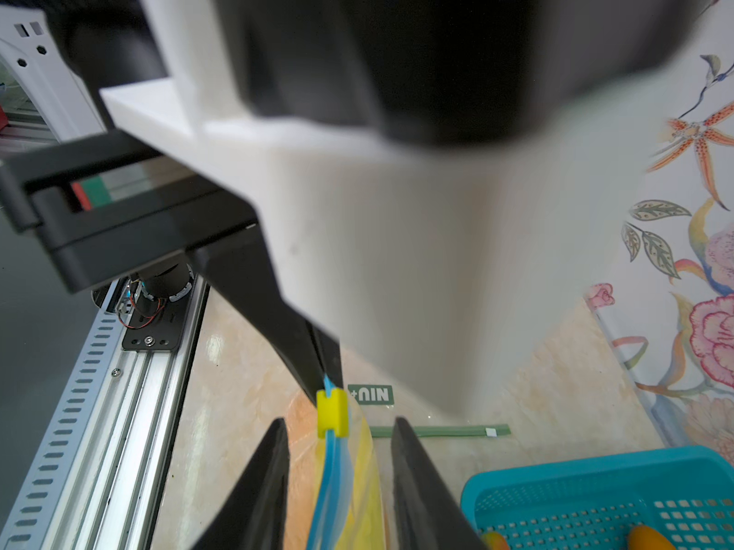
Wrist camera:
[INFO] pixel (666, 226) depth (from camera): 54.7 cm
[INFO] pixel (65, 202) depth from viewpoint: 5.6 cm
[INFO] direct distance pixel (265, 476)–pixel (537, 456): 50.1 cm
